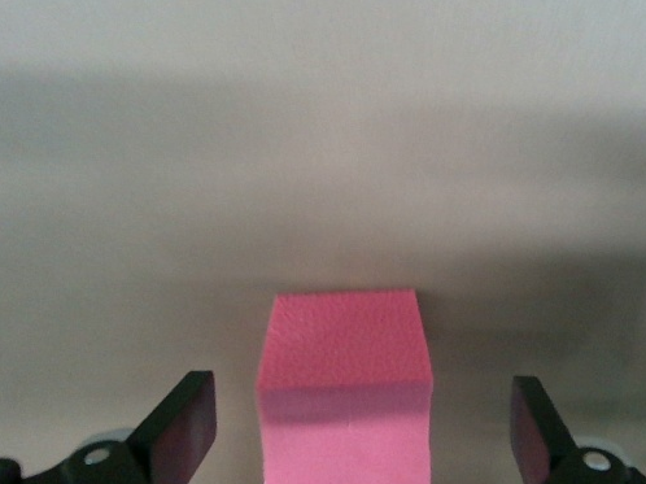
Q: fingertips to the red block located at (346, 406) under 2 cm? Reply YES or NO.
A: YES
